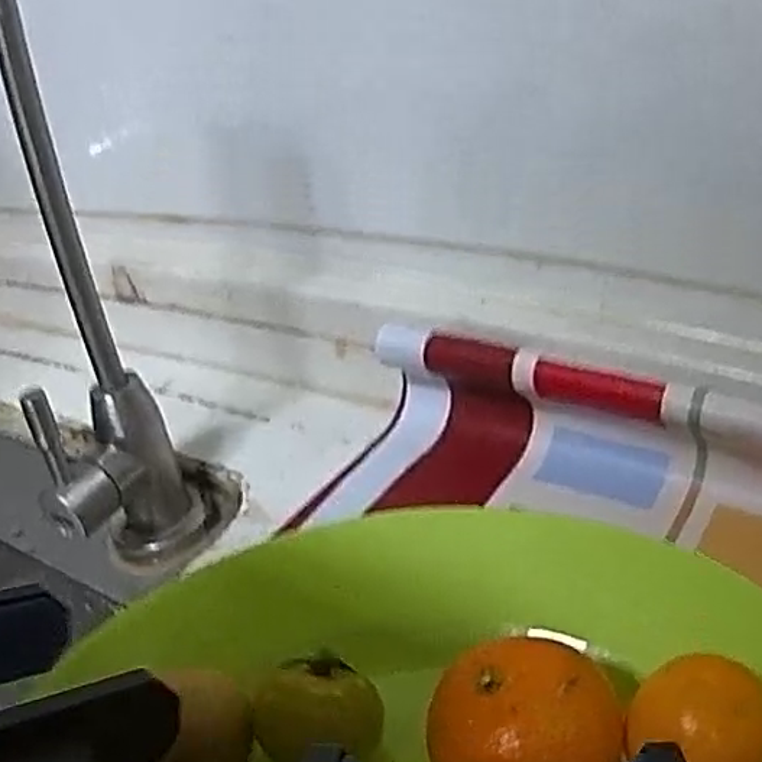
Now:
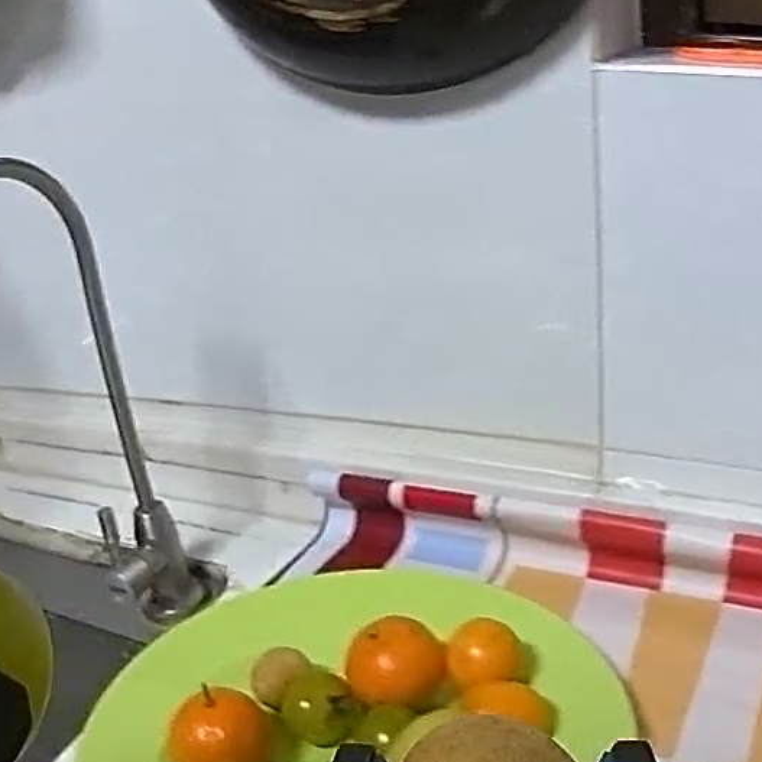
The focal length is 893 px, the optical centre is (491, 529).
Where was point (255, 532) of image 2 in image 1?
[292, 417]
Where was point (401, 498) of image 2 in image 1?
[531, 379]
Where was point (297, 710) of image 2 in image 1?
out of view
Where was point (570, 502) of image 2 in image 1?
out of view
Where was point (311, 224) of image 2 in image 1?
out of view
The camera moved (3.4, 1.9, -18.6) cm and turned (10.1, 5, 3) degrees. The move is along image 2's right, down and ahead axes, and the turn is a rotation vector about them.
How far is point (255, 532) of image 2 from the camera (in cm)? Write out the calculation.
Match in image 1: (292, 417)
Lens distortion: small
With the camera's turn undone = (292, 417) rotated by (-10.1, -5, -3) degrees = (208, 587)
Disparity in y = 587 − 532 = 55 px
Pixels from centre = 587 − 529 = 58 px
Depth = (focal length × move down − pixels from centre × move ahead) ÷ disparity = (893 × 1.9 − 58 × (-18.6)) ÷ 55 = (1696.7 − (-1078.8)) ÷ 55 = 2775.5 ÷ 55 = 50.5 cm
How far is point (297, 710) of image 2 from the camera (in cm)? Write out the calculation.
Match in image 1: out of view, so can't triangulate
Depth ≈ 33.5 cm
